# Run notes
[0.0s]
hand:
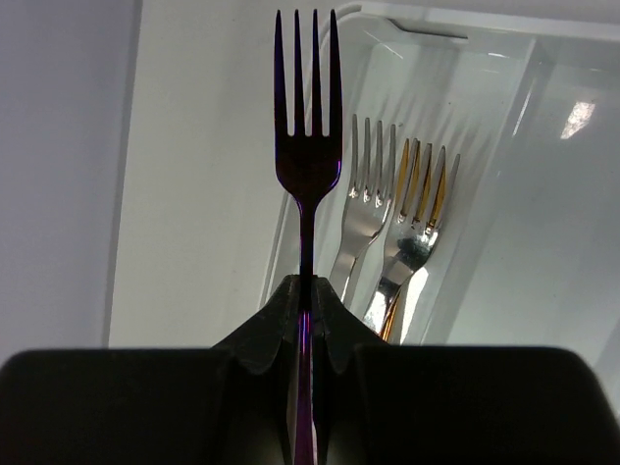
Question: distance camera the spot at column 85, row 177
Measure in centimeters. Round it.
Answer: Maybe 32 centimeters.

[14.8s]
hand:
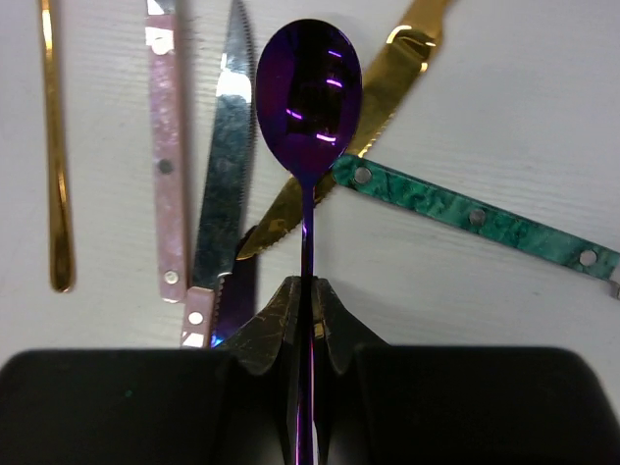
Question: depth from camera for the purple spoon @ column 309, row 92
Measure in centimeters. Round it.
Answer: Close to 14 centimeters.

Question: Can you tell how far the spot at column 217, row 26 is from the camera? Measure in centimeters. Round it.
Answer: 15 centimeters from the camera.

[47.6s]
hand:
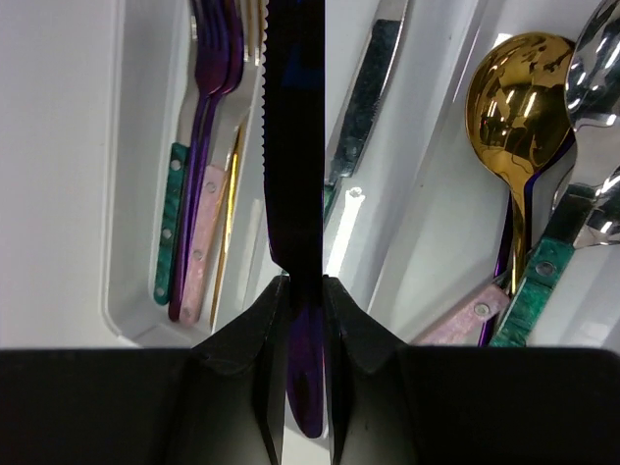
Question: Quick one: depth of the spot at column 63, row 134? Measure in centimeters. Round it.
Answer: Close to 28 centimeters.

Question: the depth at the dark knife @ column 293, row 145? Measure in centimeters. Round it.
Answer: Depth: 12 centimeters.

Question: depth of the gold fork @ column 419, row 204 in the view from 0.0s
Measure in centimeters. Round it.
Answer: That's 19 centimeters.

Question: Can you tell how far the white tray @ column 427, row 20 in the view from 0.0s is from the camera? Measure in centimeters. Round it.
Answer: About 16 centimeters.

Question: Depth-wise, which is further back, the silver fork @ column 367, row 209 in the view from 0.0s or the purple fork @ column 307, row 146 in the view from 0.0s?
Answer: My answer is the silver fork.

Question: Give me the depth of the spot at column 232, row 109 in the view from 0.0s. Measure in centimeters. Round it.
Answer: About 25 centimeters.

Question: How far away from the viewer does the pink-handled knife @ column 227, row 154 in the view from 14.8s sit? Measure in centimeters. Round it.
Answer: 16 centimeters or so.

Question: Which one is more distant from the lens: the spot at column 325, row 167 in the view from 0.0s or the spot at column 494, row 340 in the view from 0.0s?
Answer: It's the spot at column 494, row 340 in the view from 0.0s.

